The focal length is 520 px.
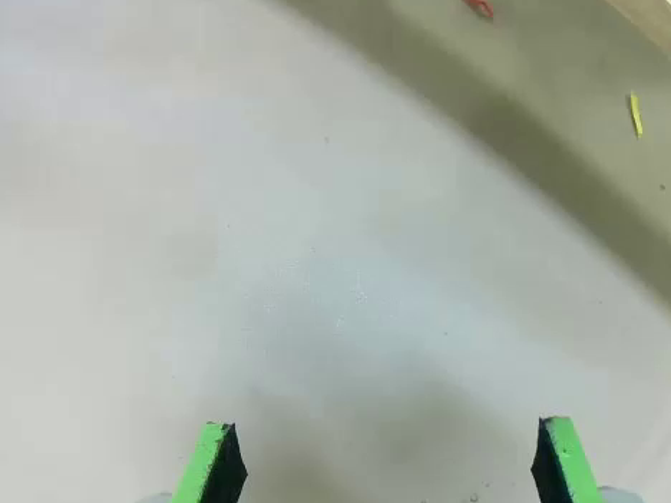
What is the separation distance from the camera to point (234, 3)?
10.61 inches

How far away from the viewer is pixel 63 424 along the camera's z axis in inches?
9.08

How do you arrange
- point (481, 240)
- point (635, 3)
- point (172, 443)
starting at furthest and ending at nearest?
point (481, 240) > point (172, 443) > point (635, 3)

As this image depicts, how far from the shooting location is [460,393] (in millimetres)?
241

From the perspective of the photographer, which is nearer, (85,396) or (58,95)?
(85,396)

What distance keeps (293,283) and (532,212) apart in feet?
0.421

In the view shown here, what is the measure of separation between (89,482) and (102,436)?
0.027 m

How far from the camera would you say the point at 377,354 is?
0.243 meters

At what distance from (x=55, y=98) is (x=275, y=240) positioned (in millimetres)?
155

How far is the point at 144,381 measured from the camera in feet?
0.775

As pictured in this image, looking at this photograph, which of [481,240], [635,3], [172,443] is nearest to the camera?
[635,3]

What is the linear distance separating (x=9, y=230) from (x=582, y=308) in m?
0.311

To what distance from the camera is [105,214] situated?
0.814 ft

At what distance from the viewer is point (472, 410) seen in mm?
240

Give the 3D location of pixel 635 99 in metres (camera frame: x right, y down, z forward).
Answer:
(0.181, -0.097, 0.273)

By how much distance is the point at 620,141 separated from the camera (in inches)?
10.51

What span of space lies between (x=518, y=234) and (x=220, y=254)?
150mm

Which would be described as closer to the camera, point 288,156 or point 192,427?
point 192,427

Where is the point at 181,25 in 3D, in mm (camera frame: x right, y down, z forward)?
(-88, -128, 266)

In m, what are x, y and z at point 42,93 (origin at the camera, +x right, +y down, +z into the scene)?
(-0.169, -0.092, 0.257)

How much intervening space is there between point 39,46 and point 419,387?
0.292m

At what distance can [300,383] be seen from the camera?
239 millimetres

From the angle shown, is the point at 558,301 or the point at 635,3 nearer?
the point at 635,3
